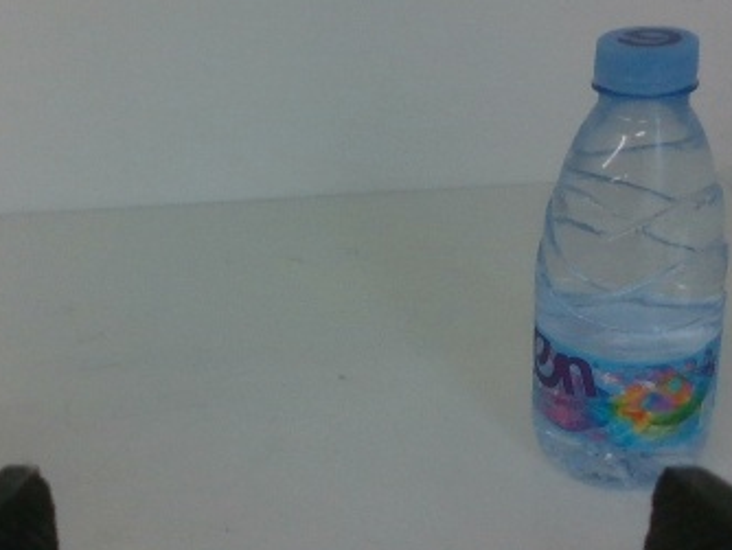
To turn away from the bottle at (634, 253), should the wrist camera pan right or left? Answer: Left.
With y measured downward from the top of the image, whose center has the lower y number, the bottle at (634, 253) or the blue cap at (647, 55)? Answer: The blue cap.
